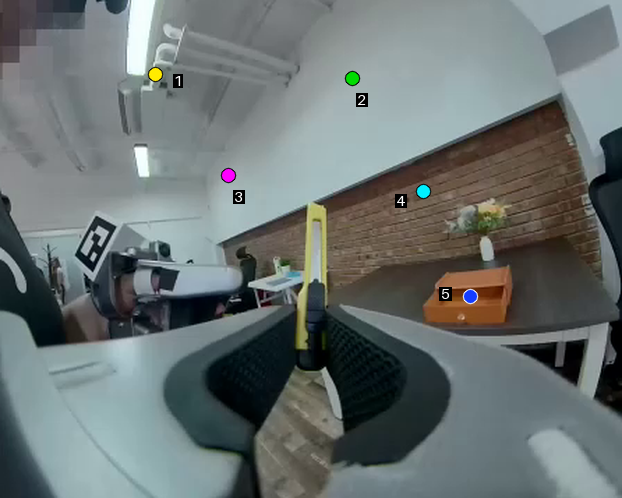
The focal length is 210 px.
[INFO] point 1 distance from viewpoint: 1.18 m
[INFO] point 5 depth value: 0.61 m
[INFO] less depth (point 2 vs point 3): point 2
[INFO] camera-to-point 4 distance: 1.22 m
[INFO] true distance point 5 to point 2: 1.57 m
